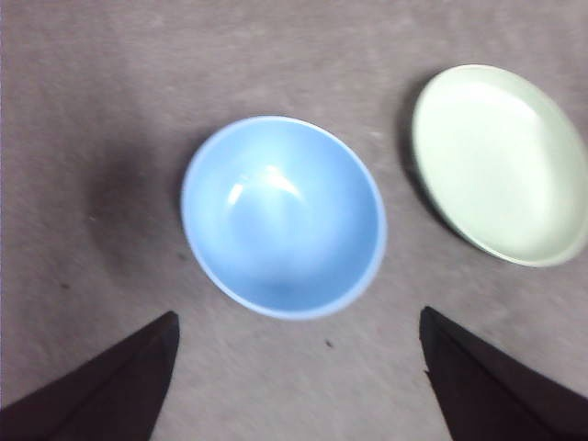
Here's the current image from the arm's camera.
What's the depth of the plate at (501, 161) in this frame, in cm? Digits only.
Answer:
41.8
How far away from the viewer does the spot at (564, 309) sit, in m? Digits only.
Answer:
0.390
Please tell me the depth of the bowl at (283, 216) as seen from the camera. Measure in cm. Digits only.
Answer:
32.6
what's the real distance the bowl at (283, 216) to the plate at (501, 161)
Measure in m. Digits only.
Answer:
0.239
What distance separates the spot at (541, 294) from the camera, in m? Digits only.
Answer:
0.387
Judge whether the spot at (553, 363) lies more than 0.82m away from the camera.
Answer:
no
